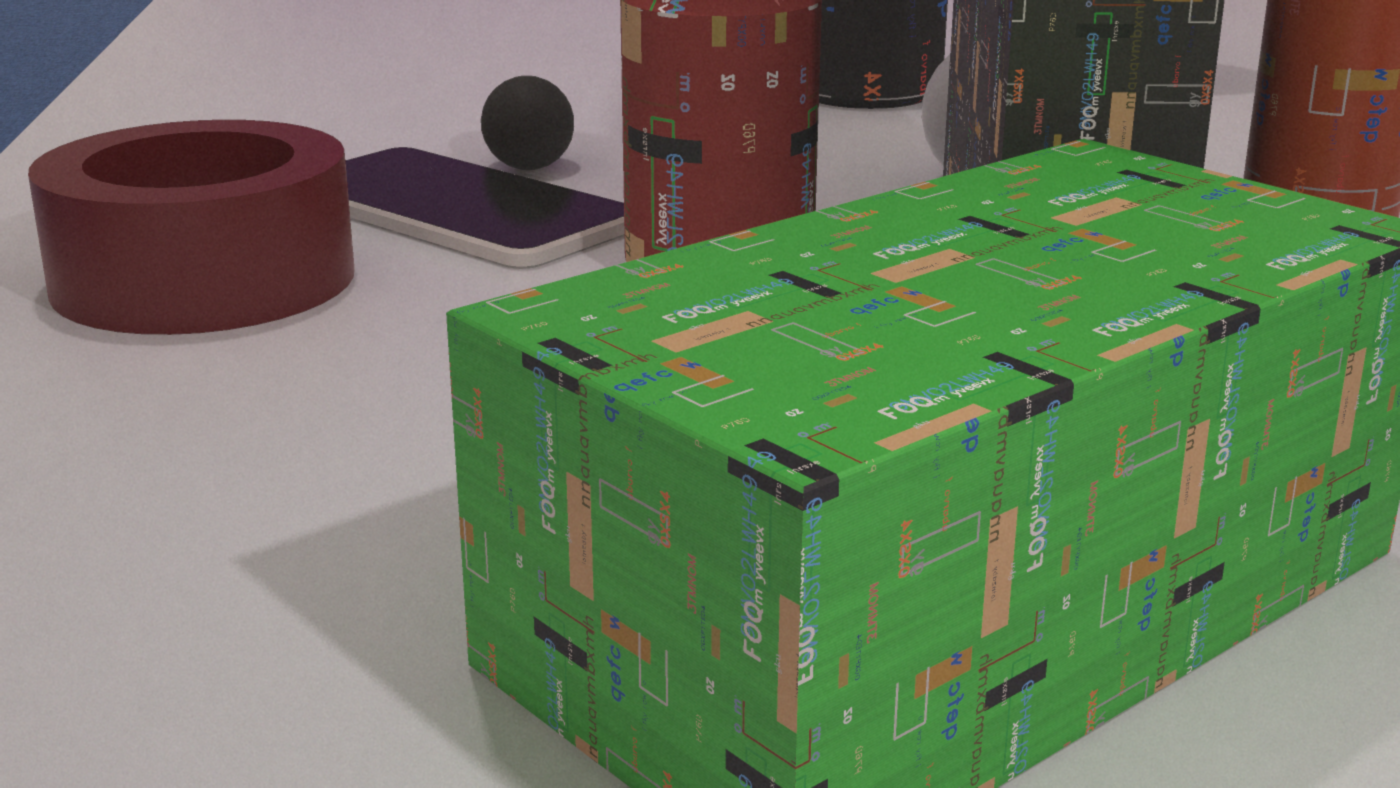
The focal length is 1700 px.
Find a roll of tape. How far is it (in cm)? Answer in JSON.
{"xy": [193, 232], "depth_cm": 58.4}
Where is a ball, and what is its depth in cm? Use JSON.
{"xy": [527, 122], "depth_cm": 75.9}
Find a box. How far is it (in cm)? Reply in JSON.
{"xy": [923, 468], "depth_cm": 30.8}
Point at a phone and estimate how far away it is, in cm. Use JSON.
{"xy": [477, 208], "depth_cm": 70.5}
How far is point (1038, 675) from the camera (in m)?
0.36
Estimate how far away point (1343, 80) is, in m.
0.56
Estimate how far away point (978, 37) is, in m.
0.57
